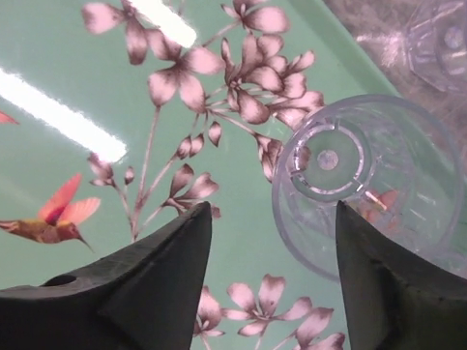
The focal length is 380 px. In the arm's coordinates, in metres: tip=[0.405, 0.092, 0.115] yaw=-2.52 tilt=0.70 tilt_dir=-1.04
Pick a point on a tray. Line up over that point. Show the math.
Tray: pixel (55, 62)
Where the gripper would land: (266, 168)
Offset right in the picture ~ -0.124 m
Offset up in the picture ~ 0.065 m
Picture right, in the arm's axes = (cos(yaw), sin(yaw)) = (cos(-2.52), sin(-2.52)) = (-0.813, -0.582)
Picture up, in the arm's axes = (-sin(yaw), cos(yaw)) = (0.582, -0.813)
Move = offset right * picture right + offset up * picture up = -0.124 * (-0.813, -0.582) + 0.065 * (0.582, -0.813) = (0.139, 0.019) m
Goal = tip + move = (0.405, 0.092) + (0.139, 0.019) = (0.544, 0.111) m
Length of the move = sqrt(0.139**2 + 0.019**2) = 0.140 m
Already lined up (within 0.02 m)? 0.140 >= 0.02, so no
